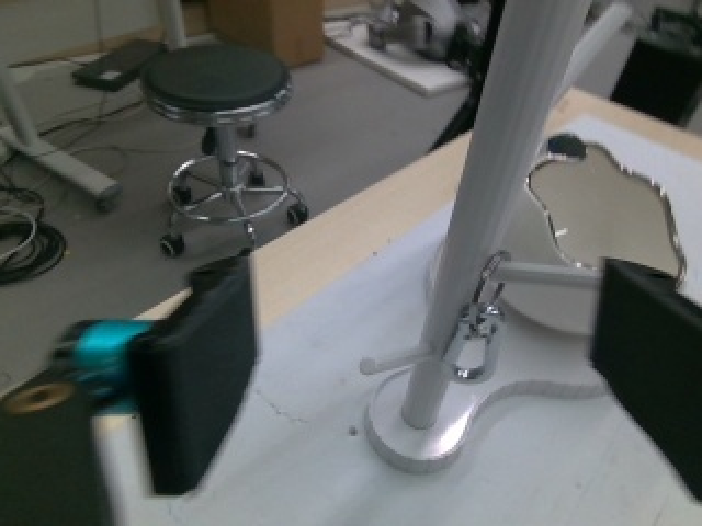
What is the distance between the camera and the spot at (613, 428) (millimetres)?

The spot at (613, 428) has a depth from the camera of 281 millimetres.

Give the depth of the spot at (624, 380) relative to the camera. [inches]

The distance between the lens and the spot at (624, 380) is 3.5 inches.

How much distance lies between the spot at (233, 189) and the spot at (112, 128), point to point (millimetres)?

Straight-line distance, the spot at (233, 189) to the spot at (112, 128): 768 millimetres.

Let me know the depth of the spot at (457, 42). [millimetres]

The spot at (457, 42) has a depth from the camera of 2191 millimetres.

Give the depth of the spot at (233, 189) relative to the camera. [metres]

The distance between the lens and the spot at (233, 189) is 1.276 metres.

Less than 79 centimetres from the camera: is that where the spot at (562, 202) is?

yes

